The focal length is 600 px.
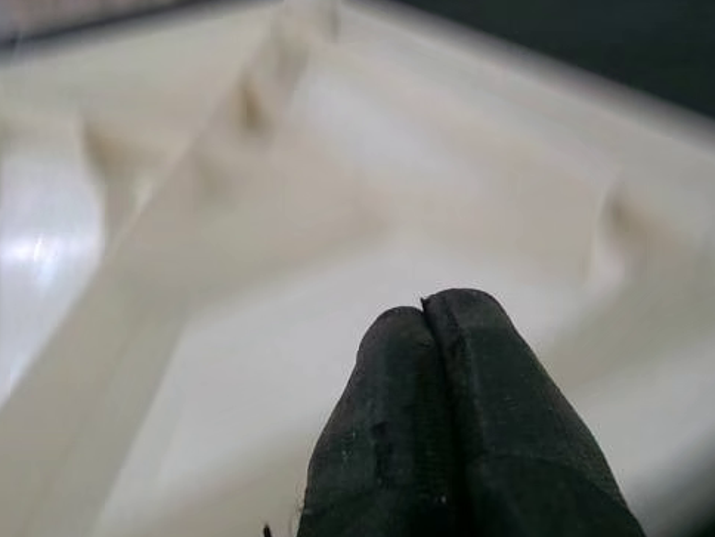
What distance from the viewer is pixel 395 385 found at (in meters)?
0.069

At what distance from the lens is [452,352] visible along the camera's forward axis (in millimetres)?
76

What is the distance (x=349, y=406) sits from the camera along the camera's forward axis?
7.2cm

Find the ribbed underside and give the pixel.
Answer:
[210, 196]

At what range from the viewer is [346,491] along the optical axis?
0.062m

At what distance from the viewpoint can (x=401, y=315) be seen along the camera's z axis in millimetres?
87

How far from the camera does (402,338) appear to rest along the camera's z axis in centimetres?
7.8

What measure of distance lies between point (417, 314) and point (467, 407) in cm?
2.4

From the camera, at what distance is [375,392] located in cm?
6.9

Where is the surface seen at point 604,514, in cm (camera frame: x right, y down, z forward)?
(2.4, 2.4, 5.7)

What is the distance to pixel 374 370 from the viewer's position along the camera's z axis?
0.073 m

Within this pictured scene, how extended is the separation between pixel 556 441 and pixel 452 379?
0.014 m

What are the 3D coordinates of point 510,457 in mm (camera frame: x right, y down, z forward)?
(16, 19, 61)
